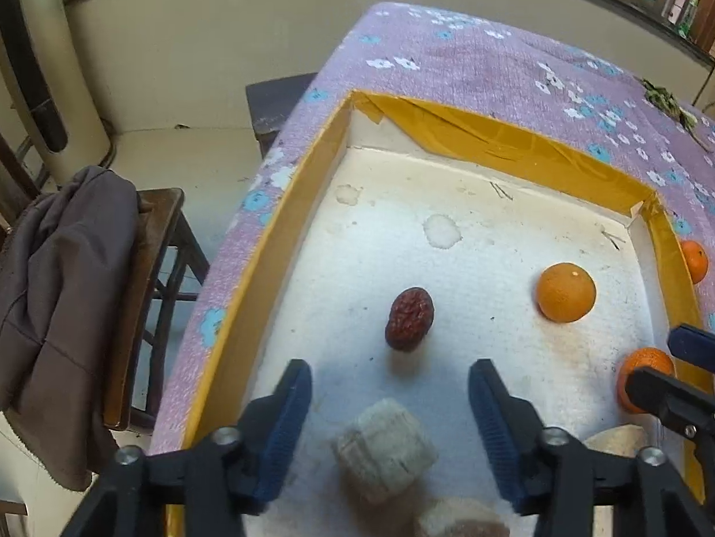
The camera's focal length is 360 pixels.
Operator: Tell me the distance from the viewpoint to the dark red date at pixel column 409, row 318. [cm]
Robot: approximately 14.9 centimeters
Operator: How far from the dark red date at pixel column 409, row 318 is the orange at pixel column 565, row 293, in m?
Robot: approximately 0.080 meters
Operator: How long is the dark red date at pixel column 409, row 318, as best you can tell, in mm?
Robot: approximately 30 millimeters
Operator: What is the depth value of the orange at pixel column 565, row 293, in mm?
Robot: approximately 160 millimeters
